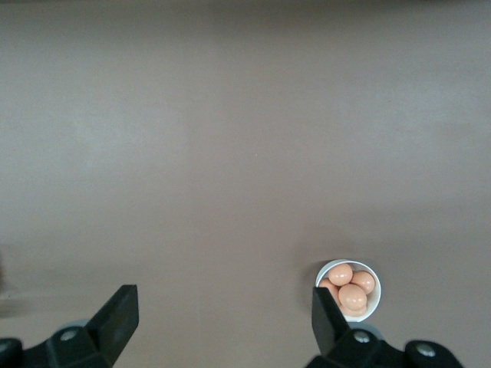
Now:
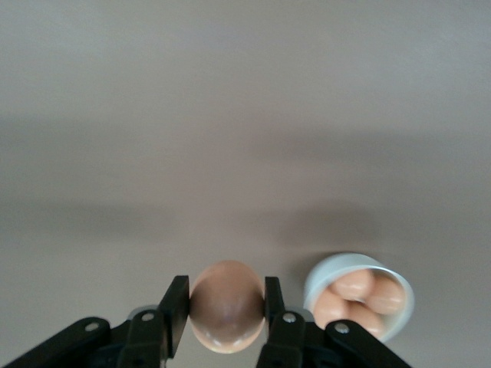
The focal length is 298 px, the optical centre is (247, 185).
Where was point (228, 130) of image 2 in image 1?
[253, 193]
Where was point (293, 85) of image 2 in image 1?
[284, 165]
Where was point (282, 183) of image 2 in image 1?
[287, 219]
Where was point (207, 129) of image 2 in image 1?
[241, 194]
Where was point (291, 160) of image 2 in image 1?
[290, 205]
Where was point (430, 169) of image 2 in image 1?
[371, 201]
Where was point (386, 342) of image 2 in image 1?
[378, 324]
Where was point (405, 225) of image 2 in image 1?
[366, 236]
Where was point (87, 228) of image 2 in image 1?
[177, 260]
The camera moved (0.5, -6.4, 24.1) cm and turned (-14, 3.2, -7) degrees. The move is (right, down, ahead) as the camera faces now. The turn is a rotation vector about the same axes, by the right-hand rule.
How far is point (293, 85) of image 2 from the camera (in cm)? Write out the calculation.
In image 1: (284, 165)
Lens distortion: small
Corrected for the turn = (284, 165) rotated by (14, -3.2, 7) degrees = (275, 94)
Shift in x = 275 − 293 = -18 px
Pixels from centre = 275 − 247 = 28 px
Depth = (focal length × move right − pixels from centre × move ahead) / shift = (298 × 0.5 − 28 × 24.1) / (-18) = (149 − 674.8) / (-18) = -525.8 / (-18) = 29.2 cm
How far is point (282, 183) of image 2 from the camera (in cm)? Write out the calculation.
In image 1: (287, 219)
Lens distortion: small
Corrected for the turn = (287, 219) rotated by (14, -3.2, 7) degrees = (270, 150)
Shift in y = 150 − 183 = -33 px
Pixels from centre = 150 − 185 = -35 px
Depth = (focal length × move down − pixels from centre × move ahead) / shift = (298 × (-6.4) − (-35) × 24.1) / (-33) = (-1907.2 − (-843.5)) / (-33) = -1063.7 / (-33) = 32.2 cm
